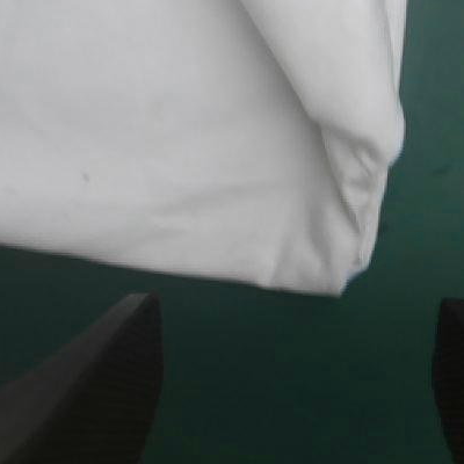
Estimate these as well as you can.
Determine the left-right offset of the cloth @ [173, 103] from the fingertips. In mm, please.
46mm to the left
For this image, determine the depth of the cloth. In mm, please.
214mm
